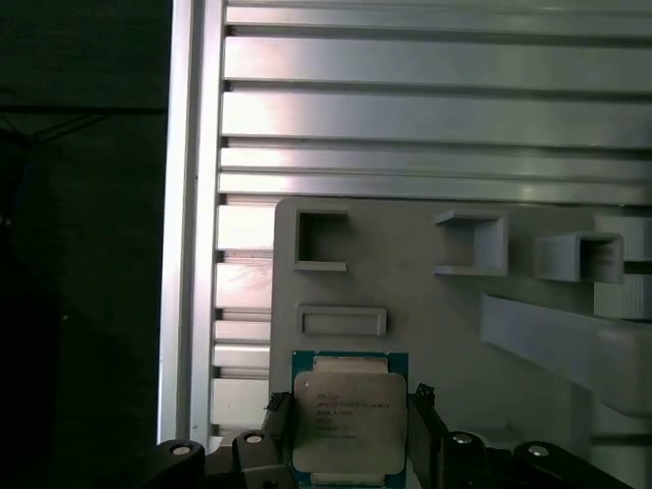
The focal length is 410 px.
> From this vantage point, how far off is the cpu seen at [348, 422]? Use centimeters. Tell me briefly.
15.1 cm or so.
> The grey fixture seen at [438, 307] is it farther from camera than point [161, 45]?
no
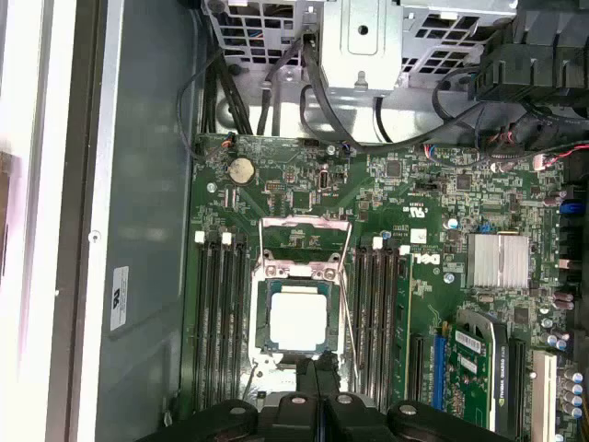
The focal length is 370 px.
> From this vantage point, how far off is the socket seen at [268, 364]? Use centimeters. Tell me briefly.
28.8 cm or so.
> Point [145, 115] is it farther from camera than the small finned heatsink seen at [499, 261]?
no
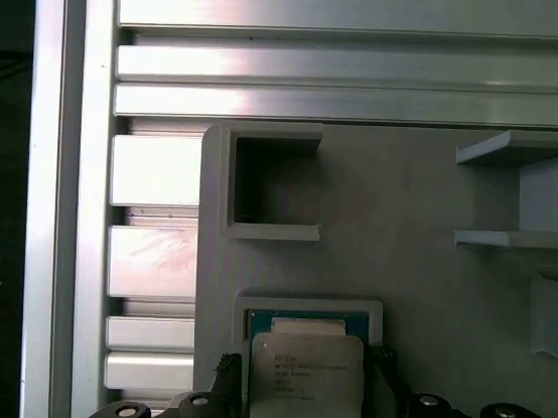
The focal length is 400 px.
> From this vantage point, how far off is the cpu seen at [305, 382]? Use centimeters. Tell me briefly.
14.8 cm or so.
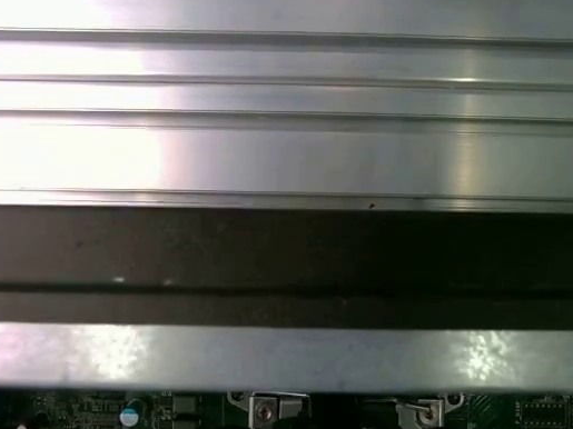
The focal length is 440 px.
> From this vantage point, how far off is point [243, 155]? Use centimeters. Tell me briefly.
21.9 cm or so.
